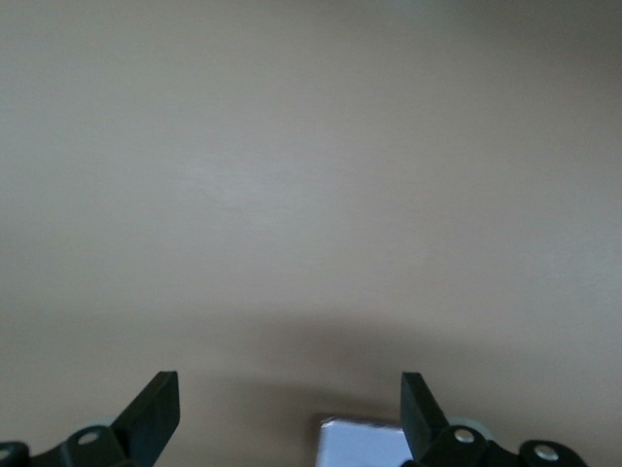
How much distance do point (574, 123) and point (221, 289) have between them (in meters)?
0.306

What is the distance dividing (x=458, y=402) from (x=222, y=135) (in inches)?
10.85

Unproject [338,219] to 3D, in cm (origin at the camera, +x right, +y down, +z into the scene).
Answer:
(1.9, -1.4, 29.2)

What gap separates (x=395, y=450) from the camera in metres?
0.283

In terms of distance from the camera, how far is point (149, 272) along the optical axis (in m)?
0.291

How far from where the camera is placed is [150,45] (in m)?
0.296

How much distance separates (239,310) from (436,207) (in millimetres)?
172

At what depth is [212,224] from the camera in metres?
0.292

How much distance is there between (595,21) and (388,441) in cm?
36.3

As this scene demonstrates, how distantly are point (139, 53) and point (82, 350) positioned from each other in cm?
23.7

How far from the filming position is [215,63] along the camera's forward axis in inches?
11.66

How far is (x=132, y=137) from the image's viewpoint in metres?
0.294

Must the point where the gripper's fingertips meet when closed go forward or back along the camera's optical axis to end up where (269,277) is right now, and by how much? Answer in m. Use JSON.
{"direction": "forward", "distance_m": 0.127}

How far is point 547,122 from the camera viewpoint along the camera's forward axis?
0.293 metres

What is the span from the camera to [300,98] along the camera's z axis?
0.295 meters

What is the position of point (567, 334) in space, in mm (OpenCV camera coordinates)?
(196, 75, 289)

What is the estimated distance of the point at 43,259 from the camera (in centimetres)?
29.1

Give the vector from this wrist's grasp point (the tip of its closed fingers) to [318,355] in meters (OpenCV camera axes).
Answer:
(0.014, 0.028, 0.124)

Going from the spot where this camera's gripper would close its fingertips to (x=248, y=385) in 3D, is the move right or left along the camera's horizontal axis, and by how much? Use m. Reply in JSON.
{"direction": "left", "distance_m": 0.040}

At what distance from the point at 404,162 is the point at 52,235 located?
280 millimetres

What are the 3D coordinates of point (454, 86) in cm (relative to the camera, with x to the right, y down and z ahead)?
(11.0, -11.9, 29.4)

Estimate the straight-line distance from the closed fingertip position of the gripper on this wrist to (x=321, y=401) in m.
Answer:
0.139
